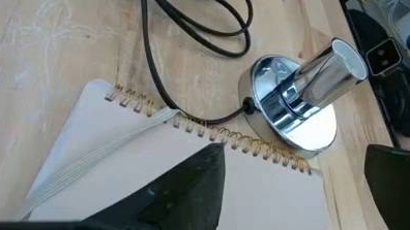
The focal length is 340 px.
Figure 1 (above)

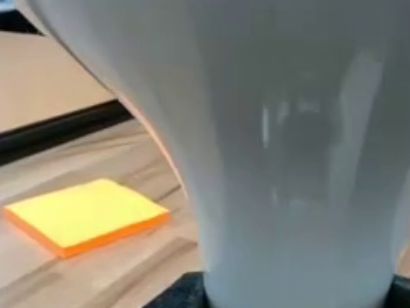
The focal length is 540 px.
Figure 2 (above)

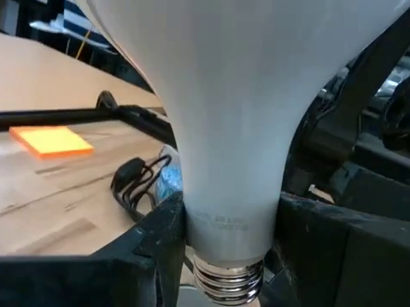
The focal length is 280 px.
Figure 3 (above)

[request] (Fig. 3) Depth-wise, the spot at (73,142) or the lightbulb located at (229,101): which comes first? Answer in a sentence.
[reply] The lightbulb located at (229,101) is closest.
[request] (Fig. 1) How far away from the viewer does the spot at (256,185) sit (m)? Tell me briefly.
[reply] 0.193 m.
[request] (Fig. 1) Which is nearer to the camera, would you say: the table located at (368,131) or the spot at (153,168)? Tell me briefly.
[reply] The spot at (153,168), I think.
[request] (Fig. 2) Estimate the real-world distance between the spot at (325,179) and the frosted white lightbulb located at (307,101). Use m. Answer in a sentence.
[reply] They're about 0.013 m apart.
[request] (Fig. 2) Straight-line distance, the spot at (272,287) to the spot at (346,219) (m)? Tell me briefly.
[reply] ~0.016 m
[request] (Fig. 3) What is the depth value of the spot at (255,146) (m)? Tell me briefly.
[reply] Estimated at 0.077 m.
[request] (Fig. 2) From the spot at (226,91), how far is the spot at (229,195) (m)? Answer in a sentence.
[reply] It's about 0.018 m.
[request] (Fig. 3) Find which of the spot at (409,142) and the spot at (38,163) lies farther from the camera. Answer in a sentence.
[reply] The spot at (38,163) is farther.
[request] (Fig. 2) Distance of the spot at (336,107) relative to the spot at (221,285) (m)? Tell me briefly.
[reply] Just about 0.038 m.
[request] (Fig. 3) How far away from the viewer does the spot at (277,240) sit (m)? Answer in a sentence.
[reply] Its depth is about 0.094 m.
